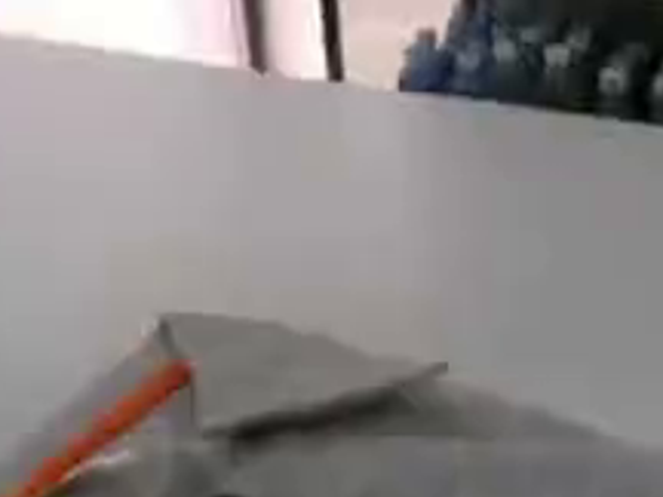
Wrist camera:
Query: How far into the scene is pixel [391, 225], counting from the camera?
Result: 45.2 cm
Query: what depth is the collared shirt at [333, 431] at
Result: 30.9 cm
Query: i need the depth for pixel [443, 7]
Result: 210.9 cm
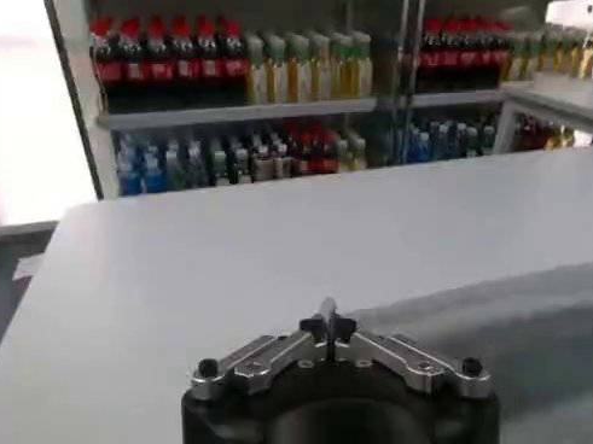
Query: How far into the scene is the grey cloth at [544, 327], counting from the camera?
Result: 31.4 cm
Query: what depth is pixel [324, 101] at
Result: 132.3 cm
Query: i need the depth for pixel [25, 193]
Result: 179.9 cm
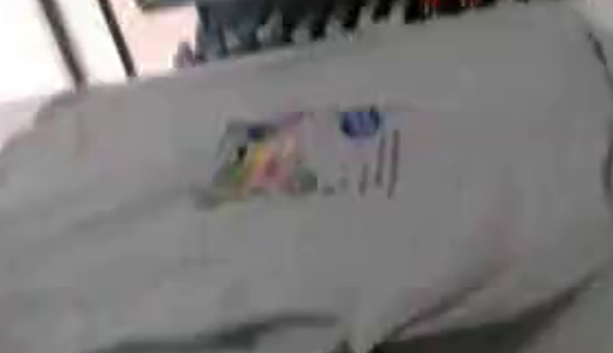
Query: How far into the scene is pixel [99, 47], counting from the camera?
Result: 236.1 cm
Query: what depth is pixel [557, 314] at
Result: 36.1 cm
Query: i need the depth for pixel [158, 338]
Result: 43.5 cm
